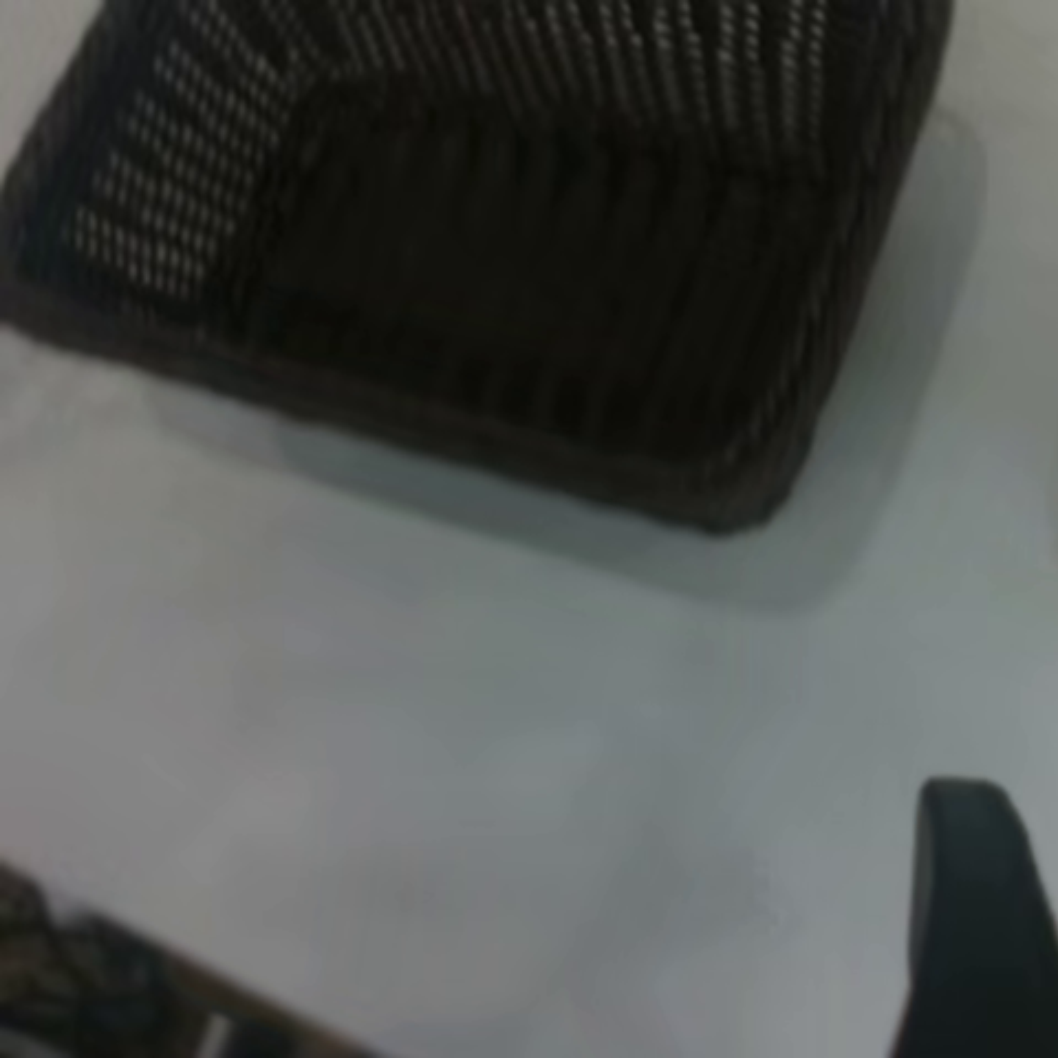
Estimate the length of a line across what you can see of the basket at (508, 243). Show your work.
Actual size ≈ 26.9 cm
Opposite edges: (73, 57), (870, 277)
Size in pixels = sqrt((870 - 73)^2 + (277 - 57)^2) = 827 px
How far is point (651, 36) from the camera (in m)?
0.462
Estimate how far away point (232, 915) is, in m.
0.463
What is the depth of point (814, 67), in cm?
44.7
